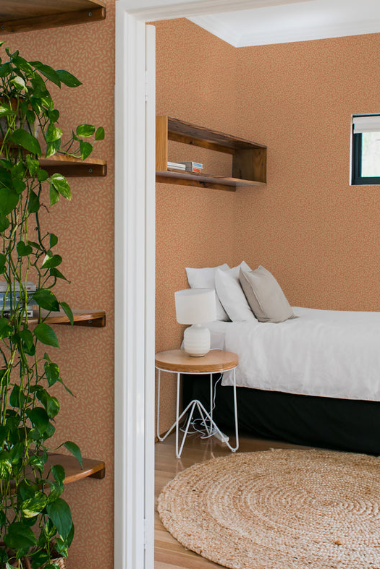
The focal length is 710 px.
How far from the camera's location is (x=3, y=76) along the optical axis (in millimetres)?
1966

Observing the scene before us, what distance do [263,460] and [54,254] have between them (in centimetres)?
211

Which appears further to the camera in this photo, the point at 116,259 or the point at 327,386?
the point at 327,386

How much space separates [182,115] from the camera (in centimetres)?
481

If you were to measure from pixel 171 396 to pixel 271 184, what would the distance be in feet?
7.22

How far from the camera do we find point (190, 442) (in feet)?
14.3

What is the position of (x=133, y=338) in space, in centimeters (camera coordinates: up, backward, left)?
(-18, -239, 19)

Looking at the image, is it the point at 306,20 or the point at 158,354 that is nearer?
the point at 158,354

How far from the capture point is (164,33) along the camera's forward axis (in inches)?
175

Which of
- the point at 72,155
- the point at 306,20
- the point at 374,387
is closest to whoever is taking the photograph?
the point at 72,155

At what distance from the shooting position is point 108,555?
2460mm

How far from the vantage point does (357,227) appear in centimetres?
571

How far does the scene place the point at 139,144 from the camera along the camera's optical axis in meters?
2.37

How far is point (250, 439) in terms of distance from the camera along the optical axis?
442 centimetres

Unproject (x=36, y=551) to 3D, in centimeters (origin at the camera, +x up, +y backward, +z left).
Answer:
(-82, -219, 47)

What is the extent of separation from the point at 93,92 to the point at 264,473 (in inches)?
89.1

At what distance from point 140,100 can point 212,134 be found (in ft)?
8.46

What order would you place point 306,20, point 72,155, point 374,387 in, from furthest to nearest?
point 306,20 → point 374,387 → point 72,155

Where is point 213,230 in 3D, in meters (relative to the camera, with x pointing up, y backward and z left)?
(0.42, -5.51, -0.18)

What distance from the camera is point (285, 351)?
425 centimetres

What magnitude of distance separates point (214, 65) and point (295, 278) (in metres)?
1.84

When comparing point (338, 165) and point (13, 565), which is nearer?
point (13, 565)

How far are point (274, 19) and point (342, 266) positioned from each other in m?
2.00
